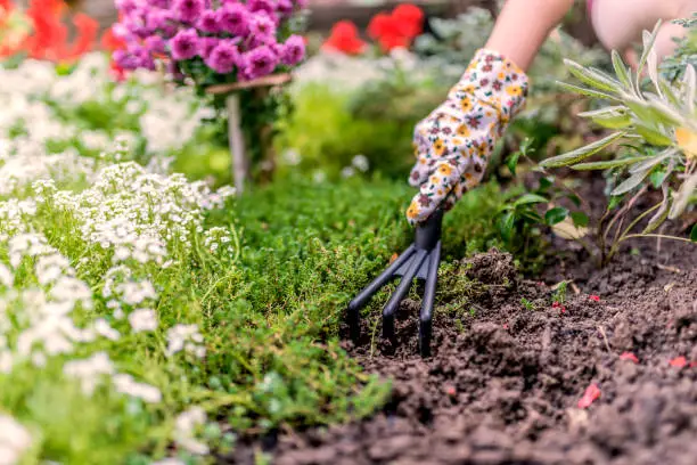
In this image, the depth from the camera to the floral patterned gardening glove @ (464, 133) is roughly 103.3 cm.
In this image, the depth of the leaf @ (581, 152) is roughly 98.4 cm.
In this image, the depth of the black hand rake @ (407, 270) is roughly 98.3 cm.
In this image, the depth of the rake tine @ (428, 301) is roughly 93.5 cm.
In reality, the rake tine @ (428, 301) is 1.1 cm wide.
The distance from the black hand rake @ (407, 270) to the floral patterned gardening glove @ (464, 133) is 16.4 cm.
